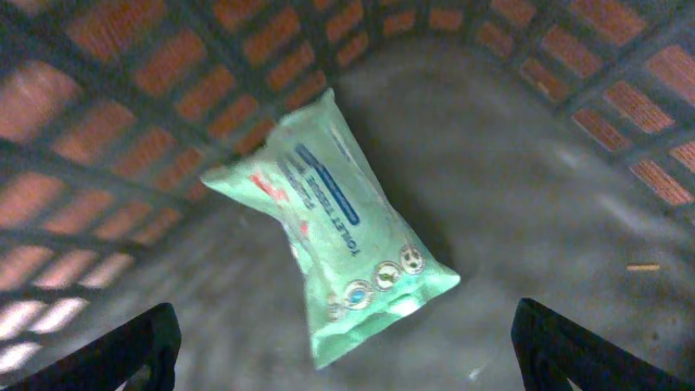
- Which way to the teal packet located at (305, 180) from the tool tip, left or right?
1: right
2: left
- 2
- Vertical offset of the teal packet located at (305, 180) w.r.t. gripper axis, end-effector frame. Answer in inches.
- up by 0.2 inches
